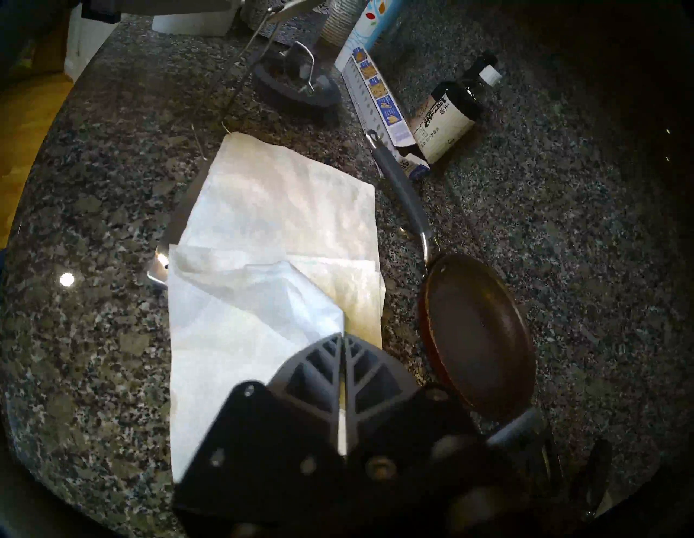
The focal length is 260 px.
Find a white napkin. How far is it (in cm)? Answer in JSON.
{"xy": [239, 294], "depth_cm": 16.9}
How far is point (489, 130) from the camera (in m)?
0.437
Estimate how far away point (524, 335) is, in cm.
34.5
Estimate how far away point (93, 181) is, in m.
0.197
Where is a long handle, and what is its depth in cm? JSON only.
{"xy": [401, 183], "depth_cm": 31.8}
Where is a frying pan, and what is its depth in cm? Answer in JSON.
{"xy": [475, 335], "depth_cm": 33.3}
